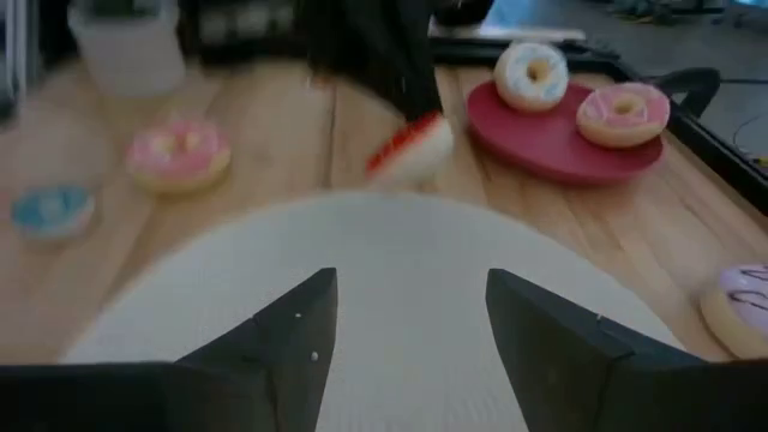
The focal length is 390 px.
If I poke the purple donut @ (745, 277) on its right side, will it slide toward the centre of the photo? yes
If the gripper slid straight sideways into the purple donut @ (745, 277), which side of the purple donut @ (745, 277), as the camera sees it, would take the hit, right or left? left
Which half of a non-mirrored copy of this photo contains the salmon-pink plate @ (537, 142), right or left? right
